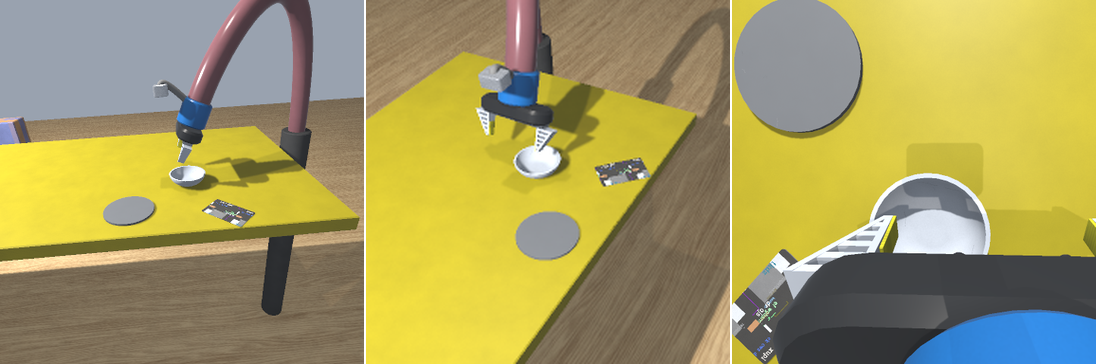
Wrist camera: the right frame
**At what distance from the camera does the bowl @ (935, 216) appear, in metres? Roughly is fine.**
It's 0.19 m away.

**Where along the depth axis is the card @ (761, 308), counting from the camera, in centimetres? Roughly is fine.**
It's about 23 cm away.

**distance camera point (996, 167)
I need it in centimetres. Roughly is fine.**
The camera is 18 cm from point (996, 167).

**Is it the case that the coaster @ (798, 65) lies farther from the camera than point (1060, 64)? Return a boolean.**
true

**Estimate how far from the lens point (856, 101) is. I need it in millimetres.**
Roughly 201 mm from the viewpoint.

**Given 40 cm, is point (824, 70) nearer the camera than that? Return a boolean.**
true

